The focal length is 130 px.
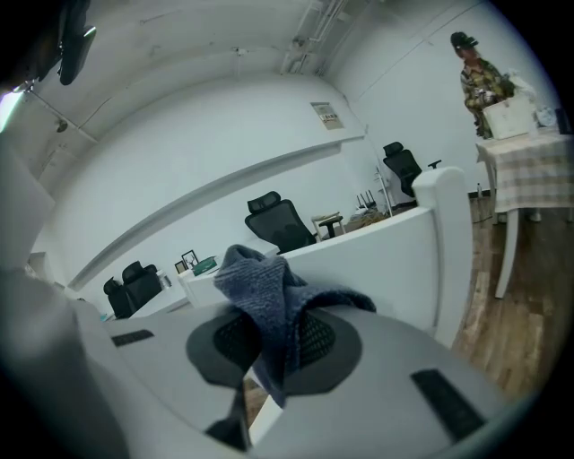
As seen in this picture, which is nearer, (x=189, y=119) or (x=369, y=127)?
(x=189, y=119)

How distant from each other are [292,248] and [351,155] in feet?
6.053

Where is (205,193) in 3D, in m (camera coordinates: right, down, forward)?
(-0.840, -0.404, 1.377)

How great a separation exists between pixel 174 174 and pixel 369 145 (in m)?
2.959

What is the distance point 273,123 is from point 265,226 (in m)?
1.330

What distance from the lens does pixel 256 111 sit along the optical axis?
1.393 metres

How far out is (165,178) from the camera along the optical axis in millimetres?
1124

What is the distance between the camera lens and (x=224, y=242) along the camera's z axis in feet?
4.717

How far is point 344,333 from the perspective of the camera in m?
0.061

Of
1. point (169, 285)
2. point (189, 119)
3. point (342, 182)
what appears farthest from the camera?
point (342, 182)

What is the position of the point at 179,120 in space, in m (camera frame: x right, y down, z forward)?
(-1.209, -1.300, 1.127)

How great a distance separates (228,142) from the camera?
1.309 meters

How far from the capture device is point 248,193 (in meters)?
1.513

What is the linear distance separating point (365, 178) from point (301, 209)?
1.297 metres

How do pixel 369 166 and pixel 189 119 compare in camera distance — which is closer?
pixel 189 119

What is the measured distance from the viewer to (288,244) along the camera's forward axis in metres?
1.221

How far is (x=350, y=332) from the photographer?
6.1 centimetres
